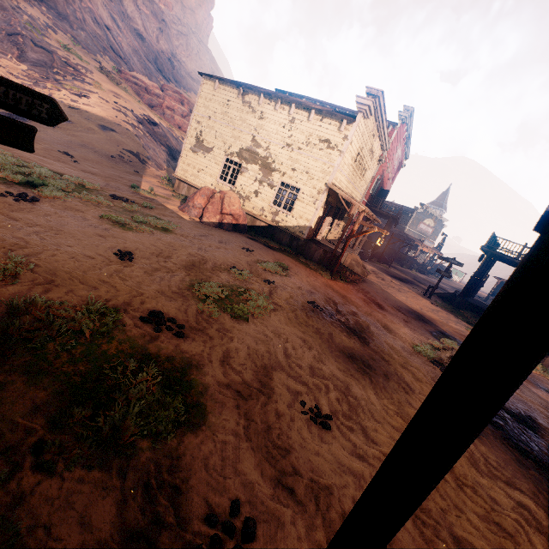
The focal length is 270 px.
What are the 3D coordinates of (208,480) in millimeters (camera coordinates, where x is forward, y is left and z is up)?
(2775, 663, -2086)

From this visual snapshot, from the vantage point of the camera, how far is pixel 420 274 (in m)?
36.7

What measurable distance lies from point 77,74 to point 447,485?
3779cm

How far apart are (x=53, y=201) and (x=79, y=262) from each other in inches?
168

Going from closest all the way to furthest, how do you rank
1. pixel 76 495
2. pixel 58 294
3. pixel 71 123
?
pixel 76 495, pixel 58 294, pixel 71 123

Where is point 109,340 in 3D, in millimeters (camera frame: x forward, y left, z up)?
(3848, 2315, -932)

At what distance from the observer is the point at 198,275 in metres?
7.45

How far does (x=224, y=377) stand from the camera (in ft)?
13.9

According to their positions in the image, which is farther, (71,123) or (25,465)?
(71,123)

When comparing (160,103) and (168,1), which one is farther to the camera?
(168,1)

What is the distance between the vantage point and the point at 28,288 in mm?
4141

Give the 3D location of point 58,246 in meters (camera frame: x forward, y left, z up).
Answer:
(5.77, 4.53, 0.59)

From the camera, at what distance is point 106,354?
3.61m

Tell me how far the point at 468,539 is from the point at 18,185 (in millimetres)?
12477

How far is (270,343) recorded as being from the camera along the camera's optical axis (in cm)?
560

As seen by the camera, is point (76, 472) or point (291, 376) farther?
point (291, 376)

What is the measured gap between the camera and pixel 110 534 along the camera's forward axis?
83.7 inches

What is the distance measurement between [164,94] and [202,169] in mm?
32315

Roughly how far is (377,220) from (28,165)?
18.5 metres

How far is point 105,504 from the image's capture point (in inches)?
89.6

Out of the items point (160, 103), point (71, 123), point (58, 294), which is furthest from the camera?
point (160, 103)

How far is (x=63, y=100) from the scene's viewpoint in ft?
72.4

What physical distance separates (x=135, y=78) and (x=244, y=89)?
30.9m
